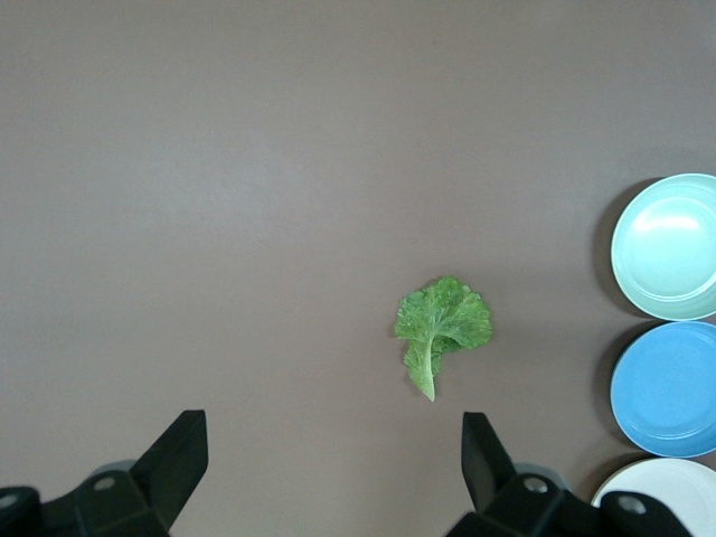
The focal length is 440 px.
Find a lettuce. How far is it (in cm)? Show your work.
Pixel: (442, 322)
Edge pixels: (404, 364), (472, 290)
Apparent size = sqrt((472 - 404)^2 + (364 - 290)^2) = 100 px
Real size ≈ 14.4 cm
Depth = focal length * real size / apparent size = 440 * 14.4 / 100 = 63.4 cm
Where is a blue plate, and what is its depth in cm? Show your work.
Pixel: (668, 388)
Edge pixels: (662, 324), (662, 455)
Apparent size = 455 - 324 = 131 px
Real size ≈ 19.0 cm
Depth = focal length * real size / apparent size = 440 * 19.0 / 131 = 63.8 cm
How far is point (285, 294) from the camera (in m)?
0.626
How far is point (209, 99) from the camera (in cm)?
59.8
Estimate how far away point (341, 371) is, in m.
0.637
